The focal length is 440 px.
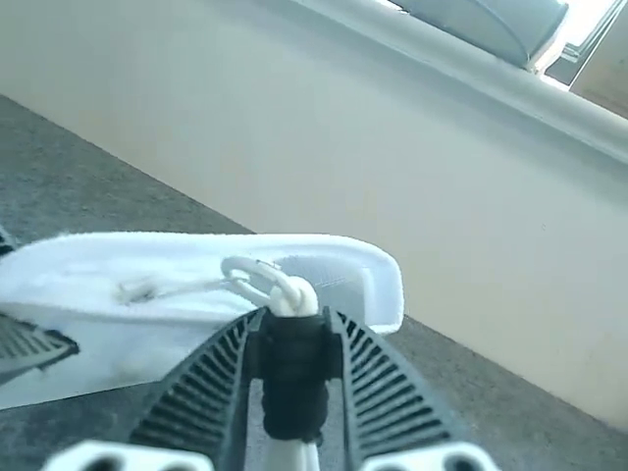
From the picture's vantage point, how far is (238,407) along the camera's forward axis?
0.09 meters

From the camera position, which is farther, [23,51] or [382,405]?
[23,51]

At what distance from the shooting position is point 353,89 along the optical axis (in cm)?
44.2

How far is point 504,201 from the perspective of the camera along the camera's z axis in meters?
0.47

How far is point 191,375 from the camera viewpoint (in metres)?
0.10

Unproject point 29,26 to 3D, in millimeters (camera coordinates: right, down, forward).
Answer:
(-332, -234, 492)

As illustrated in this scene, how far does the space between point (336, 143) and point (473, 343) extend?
0.29 m

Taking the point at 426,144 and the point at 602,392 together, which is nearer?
the point at 426,144

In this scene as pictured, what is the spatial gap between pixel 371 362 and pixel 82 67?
0.53m

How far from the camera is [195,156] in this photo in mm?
498

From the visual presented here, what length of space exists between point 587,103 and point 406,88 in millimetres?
164

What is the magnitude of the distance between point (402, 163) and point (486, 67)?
116mm

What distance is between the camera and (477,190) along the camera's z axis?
1.505 feet

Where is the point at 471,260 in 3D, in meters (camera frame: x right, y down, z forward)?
(0.161, 0.028, 0.493)

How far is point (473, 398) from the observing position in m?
0.47

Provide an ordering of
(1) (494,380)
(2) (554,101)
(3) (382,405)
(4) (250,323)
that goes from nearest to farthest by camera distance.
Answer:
(3) (382,405) < (4) (250,323) < (2) (554,101) < (1) (494,380)

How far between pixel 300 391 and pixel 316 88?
37.9cm

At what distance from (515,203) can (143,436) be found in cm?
45.9

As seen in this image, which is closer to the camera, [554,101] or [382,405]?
[382,405]

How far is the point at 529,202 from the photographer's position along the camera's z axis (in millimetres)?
468

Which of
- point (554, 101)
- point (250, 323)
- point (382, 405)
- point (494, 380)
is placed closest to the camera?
point (382, 405)

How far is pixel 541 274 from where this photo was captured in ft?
1.65

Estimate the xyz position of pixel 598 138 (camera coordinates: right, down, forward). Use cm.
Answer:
(25.7, -9.2, 42.0)
